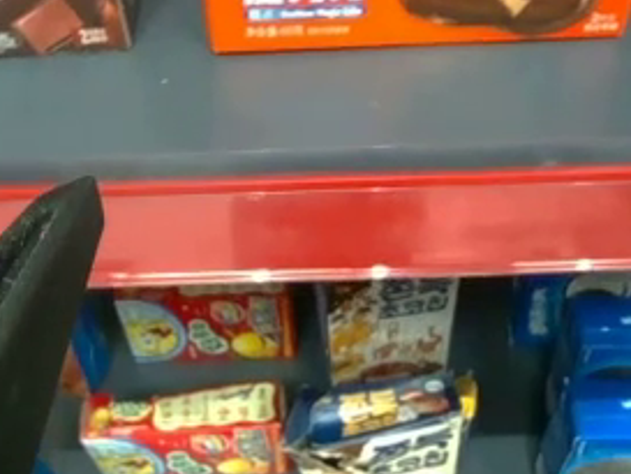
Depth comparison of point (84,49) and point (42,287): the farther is point (84,49).
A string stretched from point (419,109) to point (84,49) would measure 146 millimetres.
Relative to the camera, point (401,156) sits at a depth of 276 millimetres.
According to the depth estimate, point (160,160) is 278 millimetres from the camera.
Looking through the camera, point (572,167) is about 276 millimetres away.
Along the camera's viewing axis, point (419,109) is 290 millimetres out.
